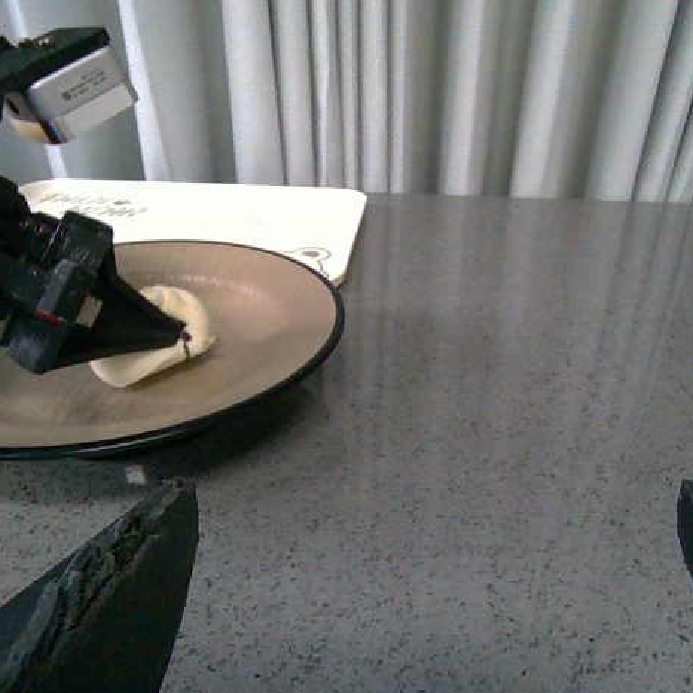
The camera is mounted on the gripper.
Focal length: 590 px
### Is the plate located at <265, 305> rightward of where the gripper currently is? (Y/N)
N

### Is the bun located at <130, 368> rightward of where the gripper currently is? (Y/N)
N

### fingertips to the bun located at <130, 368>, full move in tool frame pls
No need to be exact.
You'd move 13cm to the left, 8cm down and 18cm forward.

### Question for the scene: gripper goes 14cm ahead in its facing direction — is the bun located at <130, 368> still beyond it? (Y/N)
Y

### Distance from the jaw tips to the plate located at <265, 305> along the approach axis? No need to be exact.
It's 25cm.

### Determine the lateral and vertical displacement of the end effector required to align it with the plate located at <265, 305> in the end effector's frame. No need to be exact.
Move 8cm to the left and 8cm down.

